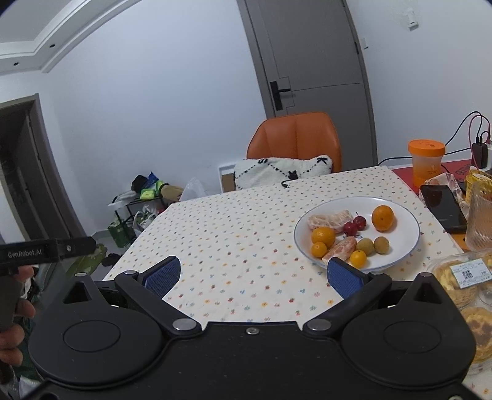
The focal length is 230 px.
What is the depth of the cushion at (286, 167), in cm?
107.8
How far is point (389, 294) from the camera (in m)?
0.075
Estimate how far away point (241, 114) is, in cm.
177.9
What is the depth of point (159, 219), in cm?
66.5
